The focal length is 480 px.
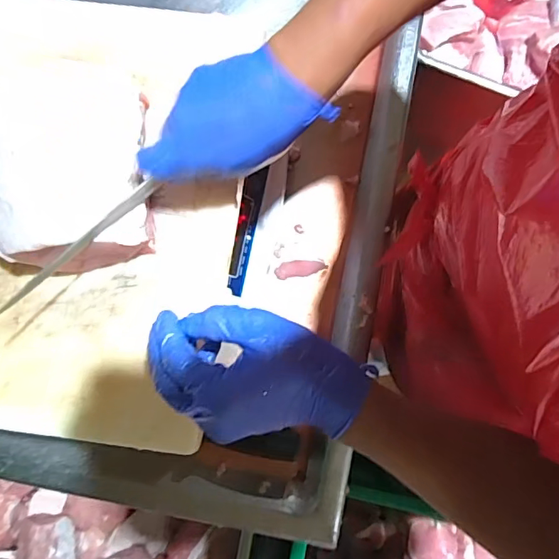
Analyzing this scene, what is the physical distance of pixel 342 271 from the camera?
57.3 centimetres

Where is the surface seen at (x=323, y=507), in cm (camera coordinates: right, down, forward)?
(4.7, 23.8, 52.2)

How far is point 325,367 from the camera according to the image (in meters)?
0.318

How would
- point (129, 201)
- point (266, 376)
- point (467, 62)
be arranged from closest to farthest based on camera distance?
1. point (266, 376)
2. point (129, 201)
3. point (467, 62)

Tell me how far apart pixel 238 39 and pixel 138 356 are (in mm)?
299

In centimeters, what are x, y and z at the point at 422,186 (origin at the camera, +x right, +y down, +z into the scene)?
(12.3, -8.0, 40.0)

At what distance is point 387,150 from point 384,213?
81 millimetres

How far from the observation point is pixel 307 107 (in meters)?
0.324

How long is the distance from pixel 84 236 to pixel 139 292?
0.068m

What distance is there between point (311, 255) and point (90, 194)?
10.80 inches

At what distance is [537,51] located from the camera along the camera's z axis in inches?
41.11

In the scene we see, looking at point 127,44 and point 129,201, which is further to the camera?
point 127,44

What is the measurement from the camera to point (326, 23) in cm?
30.5

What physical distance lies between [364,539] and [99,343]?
0.566m

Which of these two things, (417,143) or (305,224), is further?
(417,143)

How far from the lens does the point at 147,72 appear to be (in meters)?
0.433

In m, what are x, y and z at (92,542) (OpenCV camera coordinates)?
(-0.375, 0.530, 1.052)

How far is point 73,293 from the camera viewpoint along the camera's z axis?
41.7 centimetres

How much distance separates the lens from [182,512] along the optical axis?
1.777 ft

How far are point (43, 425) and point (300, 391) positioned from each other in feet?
0.730

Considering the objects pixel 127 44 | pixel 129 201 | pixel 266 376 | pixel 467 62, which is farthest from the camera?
pixel 467 62

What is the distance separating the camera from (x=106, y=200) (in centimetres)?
38.2

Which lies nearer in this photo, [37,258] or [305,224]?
[37,258]
